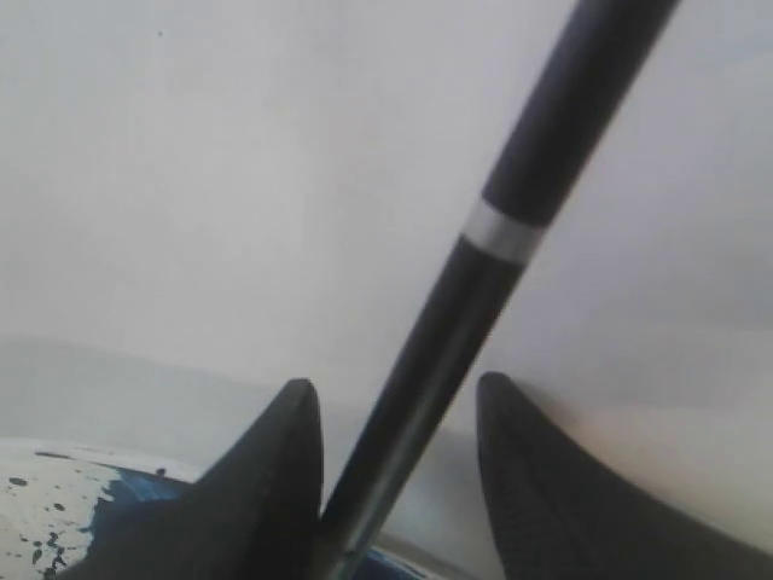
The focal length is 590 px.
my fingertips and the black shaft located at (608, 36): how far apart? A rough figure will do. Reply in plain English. I'd put it at 8 centimetres.
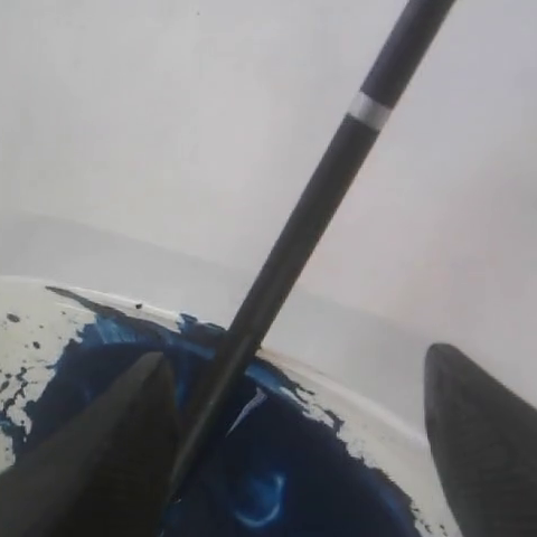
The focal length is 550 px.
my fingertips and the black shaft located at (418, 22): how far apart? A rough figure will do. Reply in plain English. I'd put it at 11 centimetres.
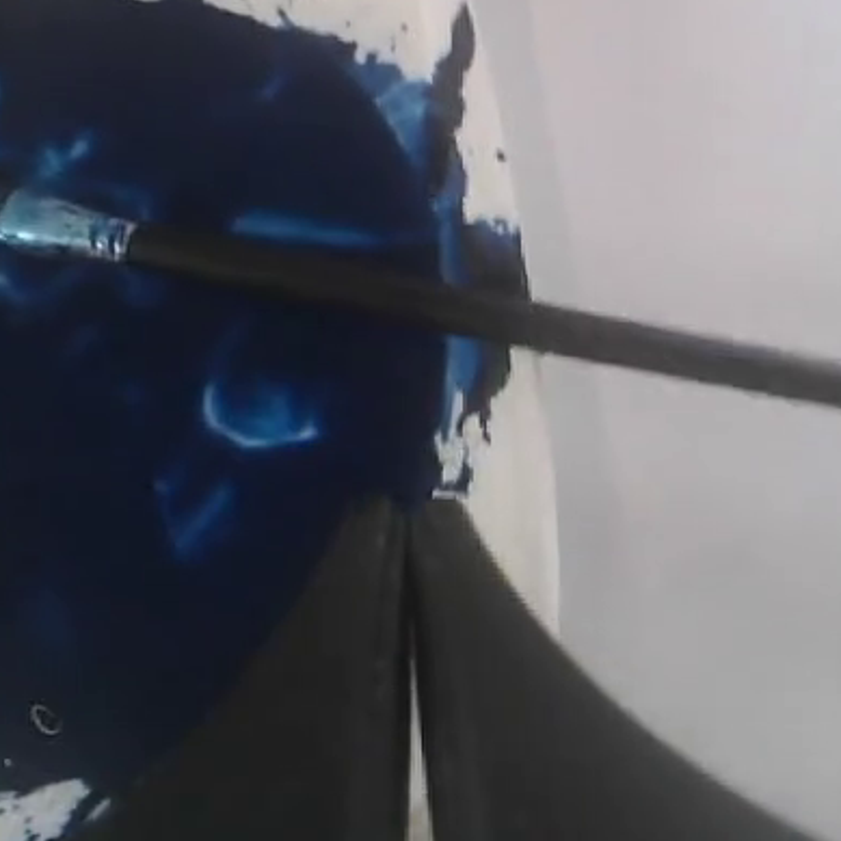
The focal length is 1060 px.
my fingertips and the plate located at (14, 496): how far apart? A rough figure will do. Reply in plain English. I'd put it at 17 centimetres.
